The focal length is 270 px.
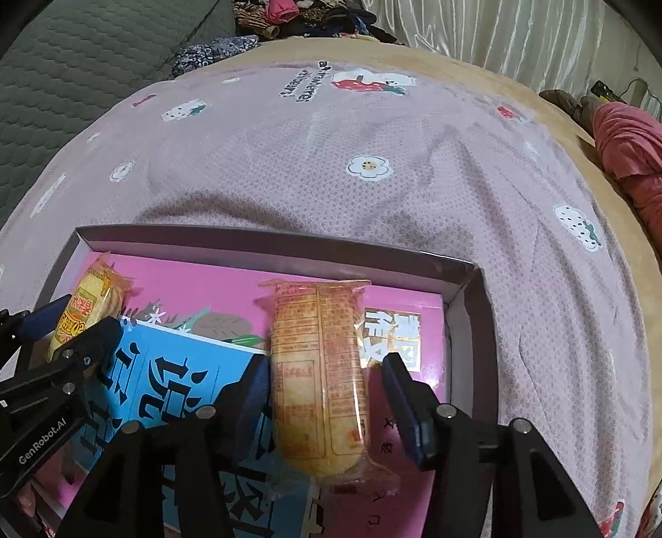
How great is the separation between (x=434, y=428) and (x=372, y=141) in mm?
236

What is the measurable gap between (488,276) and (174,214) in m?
0.23

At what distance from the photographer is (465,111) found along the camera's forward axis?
12.45 inches

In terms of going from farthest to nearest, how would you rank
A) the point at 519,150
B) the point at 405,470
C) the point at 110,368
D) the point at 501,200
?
1. the point at 519,150
2. the point at 501,200
3. the point at 110,368
4. the point at 405,470

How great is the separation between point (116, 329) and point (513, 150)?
43.0 centimetres

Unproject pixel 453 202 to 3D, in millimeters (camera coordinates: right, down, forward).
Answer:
(92, -51, 184)

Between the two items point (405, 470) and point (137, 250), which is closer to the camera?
point (405, 470)

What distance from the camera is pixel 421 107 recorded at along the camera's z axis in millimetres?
300

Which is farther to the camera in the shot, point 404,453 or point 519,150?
point 519,150

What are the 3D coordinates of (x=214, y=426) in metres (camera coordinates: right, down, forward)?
(-0.034, 0.045, 0.062)

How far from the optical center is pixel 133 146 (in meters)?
0.26

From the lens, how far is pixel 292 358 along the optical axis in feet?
0.32

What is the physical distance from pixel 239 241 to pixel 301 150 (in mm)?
117

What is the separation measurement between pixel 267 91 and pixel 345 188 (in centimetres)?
26.7

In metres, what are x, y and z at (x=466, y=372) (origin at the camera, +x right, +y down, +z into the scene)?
(0.069, 0.051, 0.117)

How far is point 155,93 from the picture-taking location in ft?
1.35

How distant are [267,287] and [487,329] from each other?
12.2 centimetres

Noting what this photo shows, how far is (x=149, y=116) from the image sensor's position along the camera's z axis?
0.32m

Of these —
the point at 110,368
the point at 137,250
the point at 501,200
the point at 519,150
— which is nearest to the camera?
the point at 110,368

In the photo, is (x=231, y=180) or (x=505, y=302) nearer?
(x=505, y=302)

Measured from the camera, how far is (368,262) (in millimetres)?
142

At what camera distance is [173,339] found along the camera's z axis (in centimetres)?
13.3

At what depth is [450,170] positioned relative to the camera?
0.21 metres
